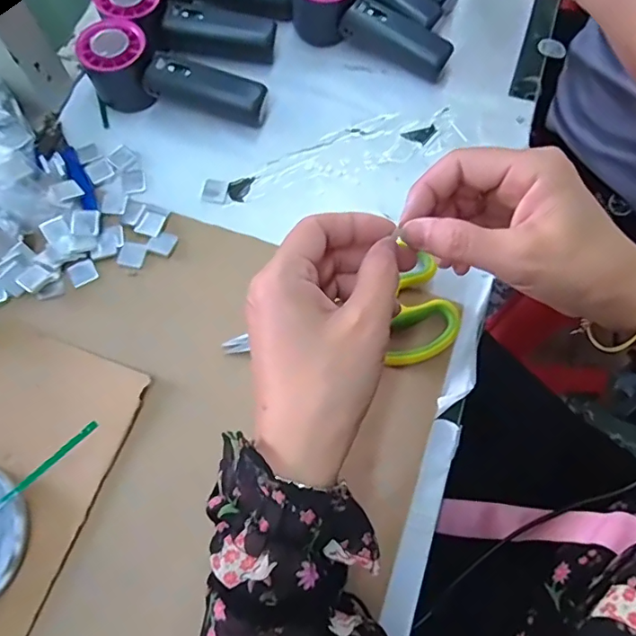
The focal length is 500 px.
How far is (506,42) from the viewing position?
1.638ft

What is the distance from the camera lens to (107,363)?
370 millimetres

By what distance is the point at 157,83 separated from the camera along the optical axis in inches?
16.87

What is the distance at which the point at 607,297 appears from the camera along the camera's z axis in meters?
0.26

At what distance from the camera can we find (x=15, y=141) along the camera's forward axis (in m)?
0.42

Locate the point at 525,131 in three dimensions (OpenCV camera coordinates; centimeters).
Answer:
(18.6, -16.7, 45.3)

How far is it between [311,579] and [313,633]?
0.113 ft

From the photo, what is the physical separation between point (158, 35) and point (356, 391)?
40.2 cm

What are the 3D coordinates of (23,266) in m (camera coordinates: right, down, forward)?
(-0.228, -0.040, 0.391)

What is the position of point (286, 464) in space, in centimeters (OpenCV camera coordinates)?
(-1.4, 6.4, 21.8)

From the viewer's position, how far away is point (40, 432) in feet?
1.16

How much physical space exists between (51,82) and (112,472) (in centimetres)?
33.8

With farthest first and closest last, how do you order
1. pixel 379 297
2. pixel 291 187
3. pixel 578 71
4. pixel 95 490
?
pixel 578 71, pixel 291 187, pixel 95 490, pixel 379 297

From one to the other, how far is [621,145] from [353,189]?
1.064 feet

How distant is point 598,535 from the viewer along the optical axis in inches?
13.42

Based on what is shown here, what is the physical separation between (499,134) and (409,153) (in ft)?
0.28

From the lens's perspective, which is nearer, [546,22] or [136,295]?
[136,295]

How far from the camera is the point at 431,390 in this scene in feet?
1.21

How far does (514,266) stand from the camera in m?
0.26

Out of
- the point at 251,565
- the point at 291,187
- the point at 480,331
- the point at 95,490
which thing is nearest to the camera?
the point at 251,565

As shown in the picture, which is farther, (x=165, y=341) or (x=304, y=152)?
(x=304, y=152)

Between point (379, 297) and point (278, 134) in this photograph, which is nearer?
point (379, 297)

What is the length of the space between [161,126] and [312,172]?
14.2 cm
